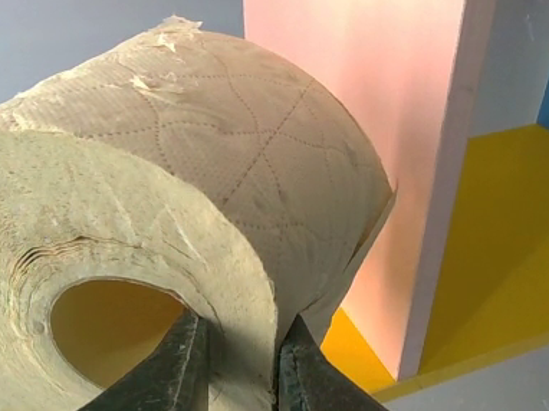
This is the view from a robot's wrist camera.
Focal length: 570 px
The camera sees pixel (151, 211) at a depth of 112 mm.
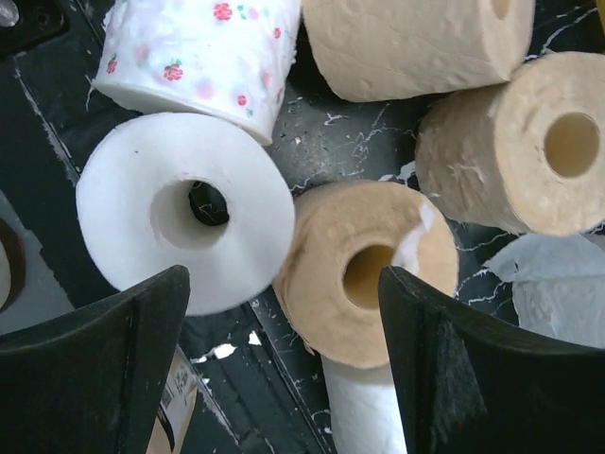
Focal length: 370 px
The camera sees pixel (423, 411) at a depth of 97 mm.
